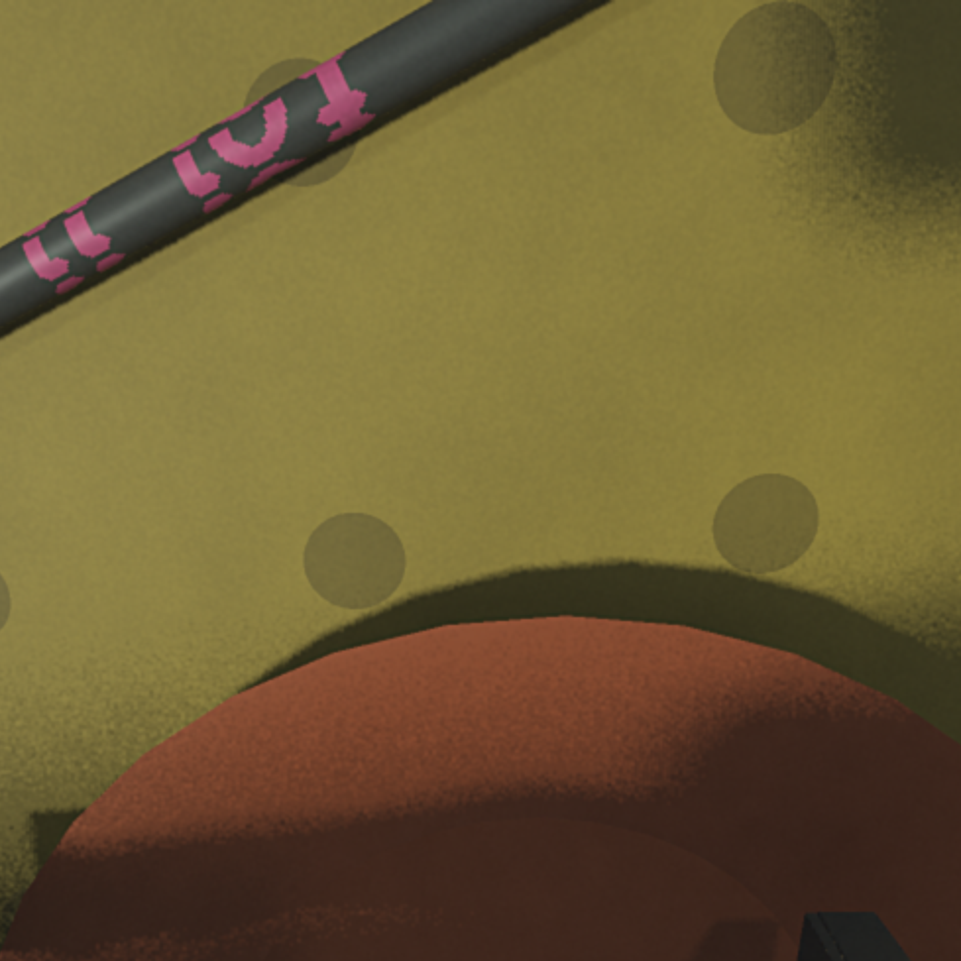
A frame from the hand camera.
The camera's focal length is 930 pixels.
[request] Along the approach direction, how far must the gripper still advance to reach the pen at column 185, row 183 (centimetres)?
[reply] 1 cm forward.
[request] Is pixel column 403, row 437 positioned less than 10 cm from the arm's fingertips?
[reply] yes
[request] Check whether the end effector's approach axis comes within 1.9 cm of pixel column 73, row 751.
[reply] no
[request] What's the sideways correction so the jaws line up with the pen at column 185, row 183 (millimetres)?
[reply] It comes to 20 mm left.
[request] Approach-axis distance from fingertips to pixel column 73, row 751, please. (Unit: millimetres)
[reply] Around 17 mm forward.
